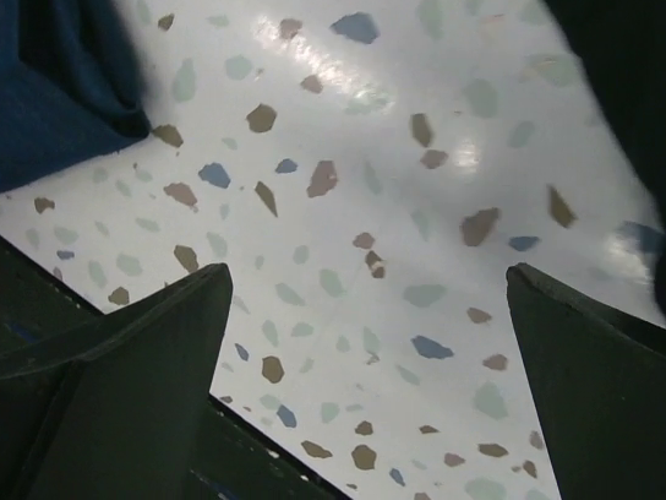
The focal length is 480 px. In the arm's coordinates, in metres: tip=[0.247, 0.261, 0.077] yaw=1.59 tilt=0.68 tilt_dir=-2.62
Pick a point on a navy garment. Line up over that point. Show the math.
Navy garment: at (55, 82)
Going straight down, the gripper lands at: (422, 214)
Gap right in the image ≈ -0.152 m
Gap up in the image ≈ 0.055 m
Image right, in the arm's axes = (cos(yaw), sin(yaw)) = (cos(1.59), sin(1.59)) = (-0.019, 1.000)
Image up, in the arm's axes = (-sin(yaw), cos(yaw)) = (-1.000, -0.019)
Move = gap right · image right + gap up · image up = -0.152 · (-0.019, 1.000) + 0.055 · (-1.000, -0.019) = (-0.052, -0.153) m
Target = tip + move = (0.247, 0.261) + (-0.052, -0.153) = (0.195, 0.108) m
Distance to move = √((-0.052)² + (-0.153)²) = 0.162 m
Lined up before the move (within 0.02 m)? 0.162 ≥ 0.02, so no
